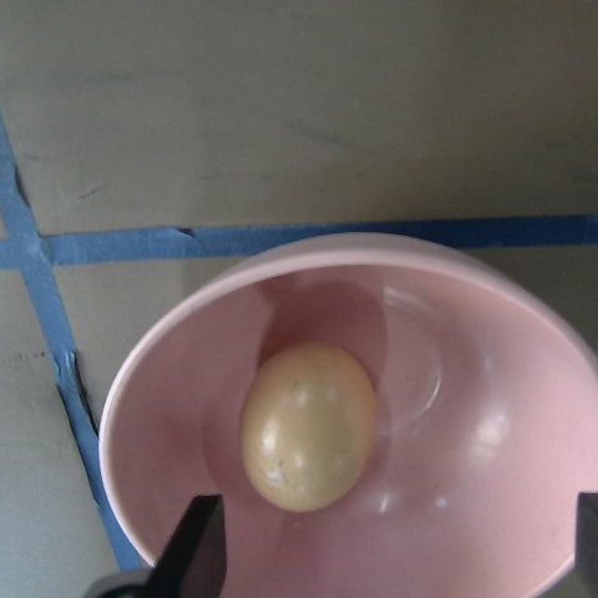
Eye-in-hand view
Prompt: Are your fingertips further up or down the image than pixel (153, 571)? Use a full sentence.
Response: In the image, the fingertips appear further up.

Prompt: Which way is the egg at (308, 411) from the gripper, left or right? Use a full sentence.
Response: With respect to the fingers, the egg at (308, 411) is located on the left.

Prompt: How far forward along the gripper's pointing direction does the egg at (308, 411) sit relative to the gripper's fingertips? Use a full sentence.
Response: Projected onto the approach axis, the distance from the fingertips to the egg at (308, 411) comes to 1 centimetre.

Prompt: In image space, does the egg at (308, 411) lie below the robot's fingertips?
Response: No.

